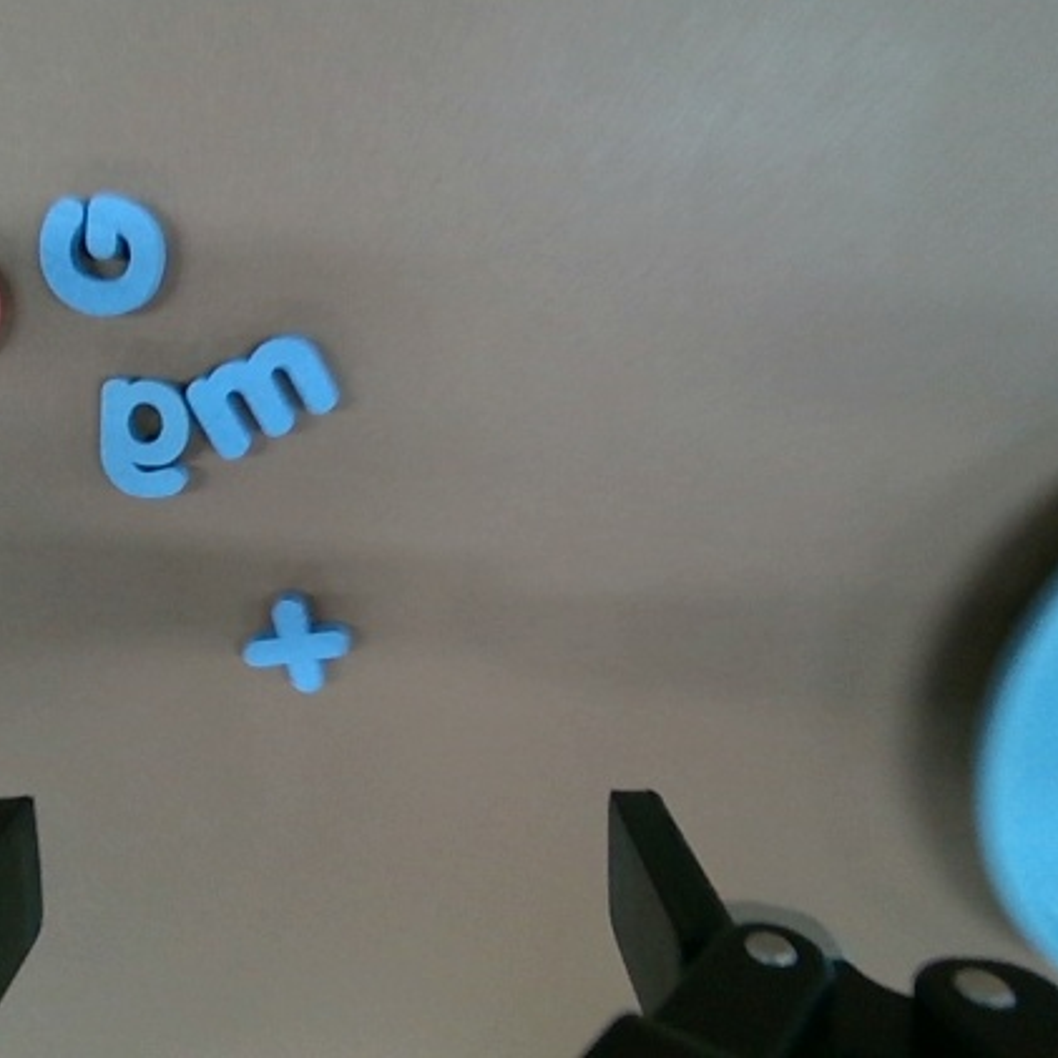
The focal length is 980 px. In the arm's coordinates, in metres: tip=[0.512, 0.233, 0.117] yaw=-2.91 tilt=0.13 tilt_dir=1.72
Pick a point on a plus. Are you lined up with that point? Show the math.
Plus: pixel (300, 647)
Where the gripper would land: (350, 558)
Error right in the picture ~ -0.015 m
Error up in the picture ~ -0.023 m
Picture right, in the arm's axes = (cos(yaw), sin(yaw)) = (cos(-2.91), sin(-2.91)) = (-0.973, -0.230)
Picture up, in the arm's axes = (-sin(yaw), cos(yaw)) = (0.230, -0.973)
Move = error right * picture right + error up * picture up = -0.015 * (-0.973, -0.230) + (-0.023) * (0.230, -0.973) = (0.009, 0.026) m
Goal = tip + move = (0.512, 0.233) + (0.009, 0.026) = (0.521, 0.259) m
Distance to move = sqrt(0.009**2 + 0.026**2) = 0.028 m
Lined up (within 0.02 m)? 0.028 >= 0.02, so no
